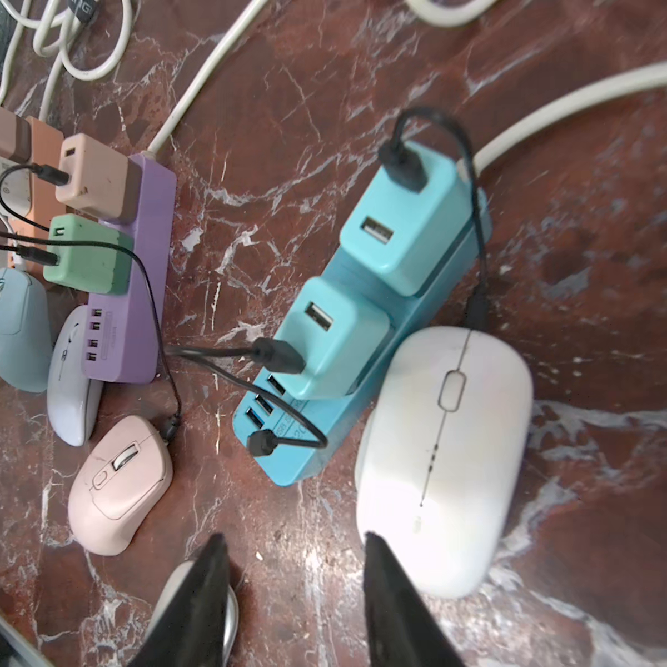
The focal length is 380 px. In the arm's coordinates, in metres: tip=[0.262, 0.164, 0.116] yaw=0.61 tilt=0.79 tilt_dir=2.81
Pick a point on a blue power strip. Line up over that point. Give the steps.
Blue power strip: pixel (292, 464)
Spot straight below the gripper: (385, 488)
Error right in the picture: about -0.048 m
Error up in the picture: about 0.004 m
Picture right, in the arm's axes = (cos(yaw), sin(yaw)) = (cos(0.61), sin(0.61)) = (0.820, 0.573)
Picture up, in the arm's axes = (-sin(yaw), cos(yaw)) = (-0.573, 0.820)
Move = error right * picture right + error up * picture up = -0.048 * (0.820, 0.573) + 0.004 * (-0.573, 0.820) = (-0.042, -0.024) m
New position = tip + move = (0.262, 0.164) + (-0.042, -0.024) = (0.220, 0.140) m
Length of the move = sqrt((-0.042)^2 + (-0.024)^2) = 0.048 m
Lined up already (within 0.02 m)? 0.048 >= 0.02, so no
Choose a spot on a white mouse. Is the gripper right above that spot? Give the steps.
White mouse: pixel (440, 452)
Spot straight below the gripper: (385, 488)
Error right in the picture: about 0.022 m
Error up in the picture: about 0.016 m
Picture right, in the arm's axes = (cos(yaw), sin(yaw)) = (cos(0.61), sin(0.61)) = (0.820, 0.573)
Picture up, in the arm's axes = (-sin(yaw), cos(yaw)) = (-0.573, 0.820)
Move = error right * picture right + error up * picture up = 0.022 * (0.820, 0.573) + 0.016 * (-0.573, 0.820) = (0.009, 0.026) m
New position = tip + move = (0.262, 0.164) + (0.009, 0.026) = (0.271, 0.190) m
Length of the move = sqrt(0.009^2 + 0.026^2) = 0.028 m
Lined up (within 0.02 m)? 0.028 >= 0.02, so no
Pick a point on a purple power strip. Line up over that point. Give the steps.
Purple power strip: pixel (122, 337)
Spot straight below the gripper: (385, 488)
Error right in the picture: about -0.188 m
Error up in the picture: about 0.073 m
Picture right, in the arm's axes = (cos(yaw), sin(yaw)) = (cos(0.61), sin(0.61)) = (0.820, 0.573)
Picture up, in the arm's axes = (-sin(yaw), cos(yaw)) = (-0.573, 0.820)
Move = error right * picture right + error up * picture up = -0.188 * (0.820, 0.573) + 0.073 * (-0.573, 0.820) = (-0.196, -0.048) m
New position = tip + move = (0.262, 0.164) + (-0.196, -0.048) = (0.066, 0.116) m
Length of the move = sqrt((-0.196)^2 + (-0.048)^2) = 0.202 m
Lined up already (within 0.02 m)? 0.202 >= 0.02, so no
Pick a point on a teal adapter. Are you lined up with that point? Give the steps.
Teal adapter: pixel (403, 225)
Spot straight below the gripper: (385, 488)
Error right in the picture: about 0.021 m
Error up in the picture: about 0.089 m
Picture right, in the arm's axes = (cos(yaw), sin(yaw)) = (cos(0.61), sin(0.61)) = (0.820, 0.573)
Picture up, in the arm's axes = (-sin(yaw), cos(yaw)) = (-0.573, 0.820)
Move = error right * picture right + error up * picture up = 0.021 * (0.820, 0.573) + 0.089 * (-0.573, 0.820) = (-0.034, 0.085) m
New position = tip + move = (0.262, 0.164) + (-0.034, 0.085) = (0.228, 0.249) m
Length of the move = sqrt((-0.034)^2 + 0.085^2) = 0.092 m
Lined up (within 0.02 m)? 0.092 >= 0.02, so no
